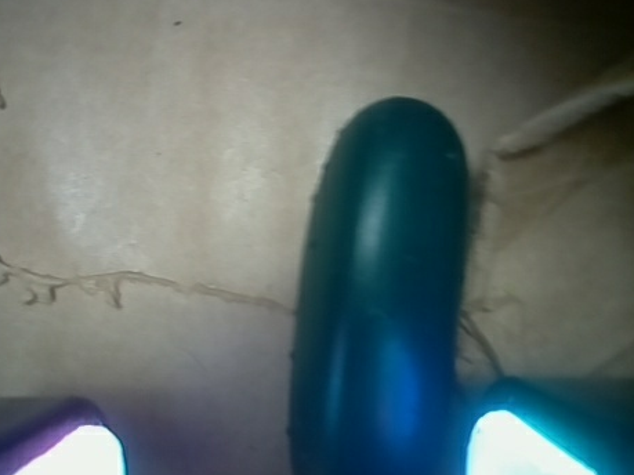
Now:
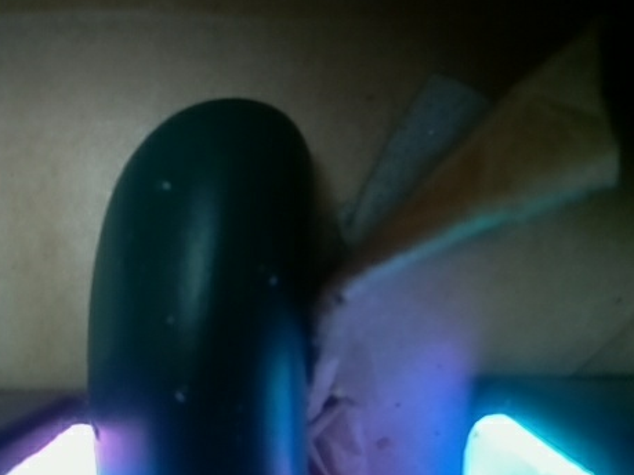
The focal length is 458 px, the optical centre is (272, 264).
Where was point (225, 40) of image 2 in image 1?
[460, 26]
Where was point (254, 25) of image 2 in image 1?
[482, 18]
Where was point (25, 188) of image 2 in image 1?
[291, 114]
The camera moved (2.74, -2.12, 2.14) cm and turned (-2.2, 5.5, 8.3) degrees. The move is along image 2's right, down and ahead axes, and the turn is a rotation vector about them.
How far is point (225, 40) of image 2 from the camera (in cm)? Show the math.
In image 1: (460, 26)
Lens distortion: too large to triangulate
Depth ~ 6.4 cm
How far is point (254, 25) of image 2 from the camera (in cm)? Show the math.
In image 1: (482, 18)
Lens distortion: too large to triangulate
Depth ~ 6.4 cm
